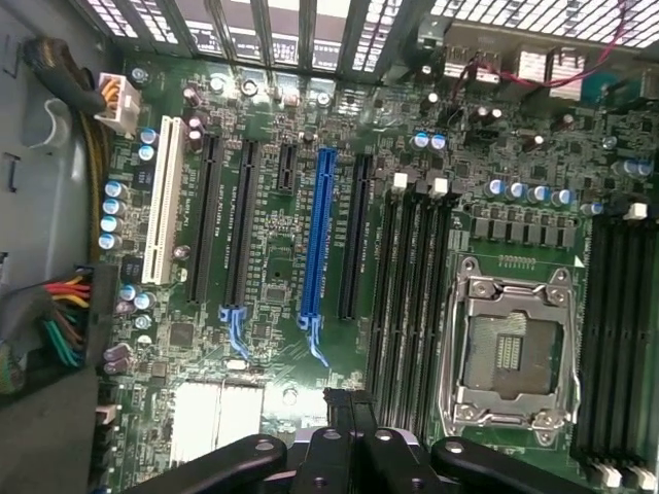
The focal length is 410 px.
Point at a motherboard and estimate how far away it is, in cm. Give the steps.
Pixel: (394, 241)
Edges: (121, 273), (650, 278)
Apparent size = √((650 - 121)² + (278 - 273)²) = 529 px
Physical size ≈ 29.8 cm
Distance from the camera = focal length × physical size / apparent size = 410 × 29.8 / 529 = 23.1 cm
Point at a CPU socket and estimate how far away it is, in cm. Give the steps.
Pixel: (509, 337)
Edges: (503, 426), (520, 280)
Apparent size = √((520 - 503)² + (426 - 280)²) = 147 px
Physical size ≈ 8.3 cm
Distance from the camera = focal length × physical size / apparent size = 410 × 8.3 / 147 = 23.1 cm
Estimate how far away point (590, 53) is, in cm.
20.6
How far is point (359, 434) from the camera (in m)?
0.10
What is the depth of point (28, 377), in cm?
15.8
